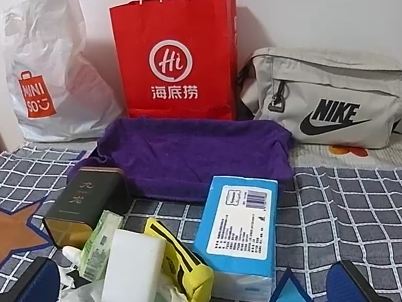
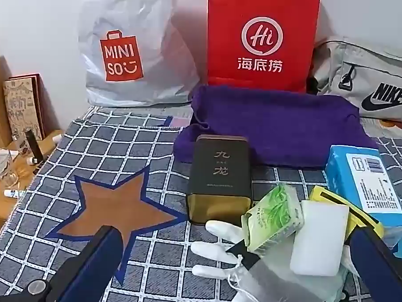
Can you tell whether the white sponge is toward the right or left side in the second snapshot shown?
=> right
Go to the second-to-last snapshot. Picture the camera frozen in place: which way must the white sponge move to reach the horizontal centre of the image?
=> right
